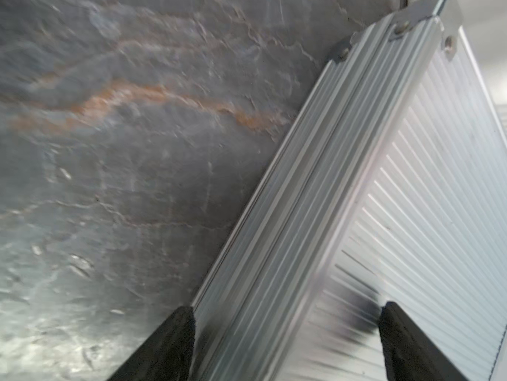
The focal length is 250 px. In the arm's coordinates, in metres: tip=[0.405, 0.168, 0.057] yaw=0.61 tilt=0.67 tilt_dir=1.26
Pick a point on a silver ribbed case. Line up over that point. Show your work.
Silver ribbed case: at (389, 209)
Spot straight below the gripper: (285, 327)
Offset right in the picture: about 0.033 m
Offset up in the picture: about 0.043 m
Picture right, in the arm's axes = (cos(yaw), sin(yaw)) = (cos(0.61), sin(0.61)) = (0.820, 0.573)
Picture up, in the arm's axes = (-sin(yaw), cos(yaw)) = (-0.573, 0.820)
Move = offset right * picture right + offset up * picture up = 0.033 * (0.820, 0.573) + 0.043 * (-0.573, 0.820) = (0.002, 0.054) m
Target = tip + move = (0.405, 0.168) + (0.002, 0.054) = (0.407, 0.222) m
Distance to move = sqrt(0.002^2 + 0.054^2) = 0.054 m
Lined up before the move (within 0.02 m)? 0.054 >= 0.02, so no
